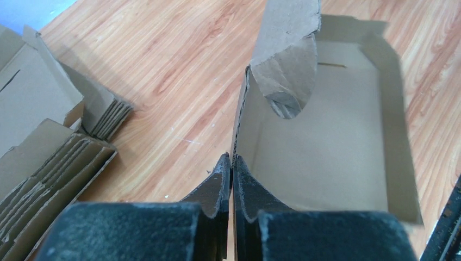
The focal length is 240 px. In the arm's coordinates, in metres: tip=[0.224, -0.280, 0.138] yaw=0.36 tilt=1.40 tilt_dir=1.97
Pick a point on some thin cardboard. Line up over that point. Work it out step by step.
Thin cardboard: pixel (327, 157)
Spot straight below the gripper: (255, 202)
Error right in the image ≈ 0.080 m
Error up in the image ≈ 0.042 m
Image right, in the arm's axes = (cos(yaw), sin(yaw)) = (cos(0.36), sin(0.36)) = (0.936, 0.352)
Image up, in the arm's axes = (-sin(yaw), cos(yaw)) = (-0.352, 0.936)
Move = error right * image right + error up * image up = 0.080 * (0.936, 0.352) + 0.042 * (-0.352, 0.936) = (0.060, 0.067) m
Target = tip + move = (0.224, -0.280) + (0.060, 0.067) = (0.284, -0.213) m
Distance to move = sqrt(0.060^2 + 0.067^2) = 0.090 m
Lined up before the move (within 0.02 m)? 0.090 >= 0.02, so no
